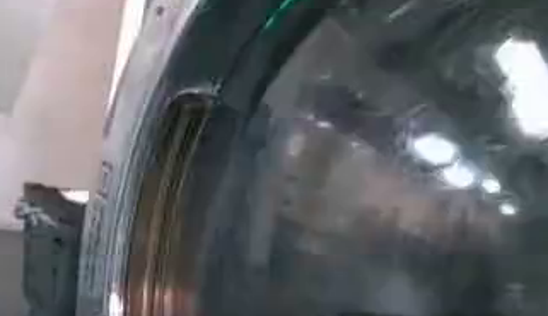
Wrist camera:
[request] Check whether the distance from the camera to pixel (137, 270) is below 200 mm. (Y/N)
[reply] N.
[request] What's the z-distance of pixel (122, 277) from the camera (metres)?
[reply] Depth: 0.331 m.
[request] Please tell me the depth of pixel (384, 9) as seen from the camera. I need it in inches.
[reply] Somewhere near 12.3 in.
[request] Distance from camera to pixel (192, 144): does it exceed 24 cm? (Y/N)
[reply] Y.
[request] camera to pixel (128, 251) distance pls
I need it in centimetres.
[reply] Close to 33.4 cm.
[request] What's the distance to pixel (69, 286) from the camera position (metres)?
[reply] 1.549 m.
